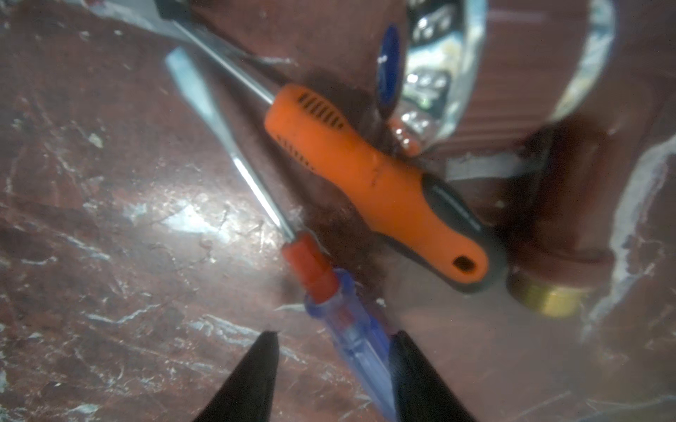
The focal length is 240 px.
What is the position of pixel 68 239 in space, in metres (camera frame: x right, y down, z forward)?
(-0.109, 0.012, 0.097)

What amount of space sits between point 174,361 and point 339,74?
0.15m

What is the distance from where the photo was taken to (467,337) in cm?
11.4

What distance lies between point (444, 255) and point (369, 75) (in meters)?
0.06

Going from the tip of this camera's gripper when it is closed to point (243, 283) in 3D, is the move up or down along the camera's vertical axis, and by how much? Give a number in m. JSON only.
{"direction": "up", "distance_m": 0.020}

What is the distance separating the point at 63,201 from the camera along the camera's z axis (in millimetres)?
91

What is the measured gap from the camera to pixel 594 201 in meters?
0.07

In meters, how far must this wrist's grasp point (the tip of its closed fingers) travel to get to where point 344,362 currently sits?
0.04

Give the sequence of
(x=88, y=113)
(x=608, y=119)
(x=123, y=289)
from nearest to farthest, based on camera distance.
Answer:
(x=608, y=119) < (x=88, y=113) < (x=123, y=289)

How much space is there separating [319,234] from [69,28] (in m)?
0.10

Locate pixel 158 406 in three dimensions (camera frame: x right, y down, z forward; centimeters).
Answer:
(-10.0, 10.6, 13.6)

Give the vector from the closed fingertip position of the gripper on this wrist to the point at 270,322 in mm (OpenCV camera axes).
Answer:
(-30, 0, 17)

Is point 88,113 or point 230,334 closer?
point 88,113

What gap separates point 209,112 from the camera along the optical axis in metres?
0.08

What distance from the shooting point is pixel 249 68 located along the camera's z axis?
2.93 inches

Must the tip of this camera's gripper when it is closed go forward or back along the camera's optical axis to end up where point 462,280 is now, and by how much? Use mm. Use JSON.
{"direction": "back", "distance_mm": 24}

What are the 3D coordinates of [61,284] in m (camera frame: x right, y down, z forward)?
(-0.121, 0.032, 0.106)

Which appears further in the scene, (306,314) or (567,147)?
(306,314)

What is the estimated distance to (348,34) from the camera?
71mm

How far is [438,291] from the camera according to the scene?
10.4 cm

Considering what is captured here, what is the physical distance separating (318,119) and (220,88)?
0.04 meters

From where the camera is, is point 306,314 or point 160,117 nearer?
point 160,117

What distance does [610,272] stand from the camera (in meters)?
0.07

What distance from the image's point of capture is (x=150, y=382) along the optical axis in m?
0.13

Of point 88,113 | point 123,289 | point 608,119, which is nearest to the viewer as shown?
point 608,119

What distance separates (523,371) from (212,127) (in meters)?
0.18
